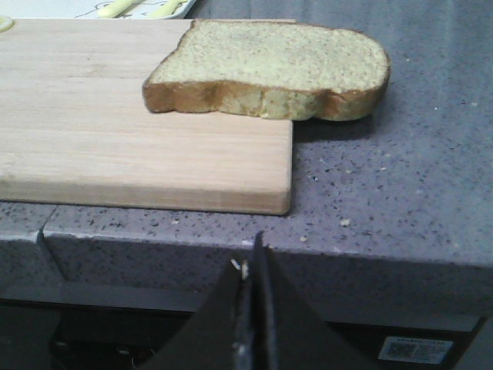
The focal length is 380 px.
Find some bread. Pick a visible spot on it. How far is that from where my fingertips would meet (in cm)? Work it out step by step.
Where the fingertips would meet: pixel (253, 280), depth ~ 11.7 cm
Bread: pixel (274, 67), depth ~ 23.3 cm
Ahead = object depth - fingertip depth = 23.3 - 11.7 = 11.6 cm
Right of the fingertips ~ 1.6 cm
Down from the fingertips ~ -9.9 cm
Distance = sqrt(ahead**2 + right**2 + down**2) = sqrt(11.6**2 + 1.6**2 + (-9.9)**2) = 15.3 cm
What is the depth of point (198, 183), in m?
0.180
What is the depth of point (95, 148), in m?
0.202
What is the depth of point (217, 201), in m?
0.180
